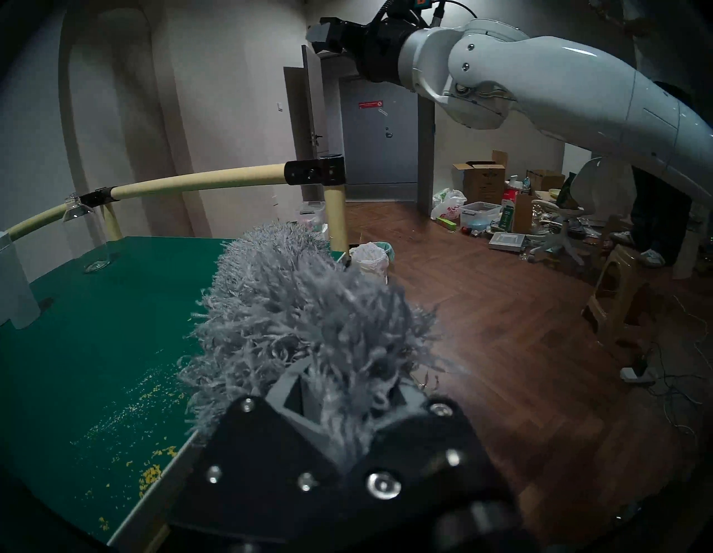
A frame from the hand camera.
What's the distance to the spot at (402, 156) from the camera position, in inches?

About 197.7 inches.

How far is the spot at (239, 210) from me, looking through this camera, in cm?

About 217.2 centimeters.

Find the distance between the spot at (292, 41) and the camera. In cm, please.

About 303.6 centimeters.

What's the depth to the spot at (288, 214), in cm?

About 324.4 centimeters.

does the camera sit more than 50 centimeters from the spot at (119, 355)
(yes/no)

No.

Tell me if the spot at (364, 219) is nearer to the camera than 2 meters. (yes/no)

No.

